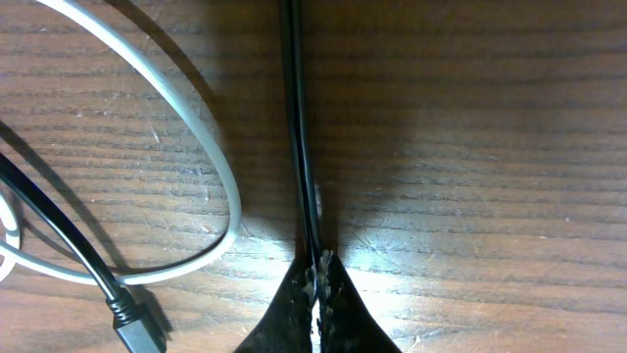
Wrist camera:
Q1. Find the distance between the point at (355, 47) and the camera. [centimetres]
A1. 6.6 cm

Q2. Tell me the distance between the camera and the point at (615, 172). [centimetres]
A2. 7.5 cm

Q3. The point at (355, 47) from the point at (285, 302), distance? [centimetres]
A3. 5.7 cm

Q4. Tell me the distance from the viewpoint to the point at (174, 97). [centimetres]
A4. 7.2 cm

Q5. the depth at the point at (482, 135)? [centimetres]
A5. 7.3 cm

Q6. Let me know the depth of the point at (59, 50). [centimetres]
A6. 7.0 cm

Q7. What distance separates the point at (321, 276) from the camera? [centimetres]
A7. 8.4 cm

Q8. Find the depth of the point at (285, 302). [centimetres]
A8. 7.1 cm

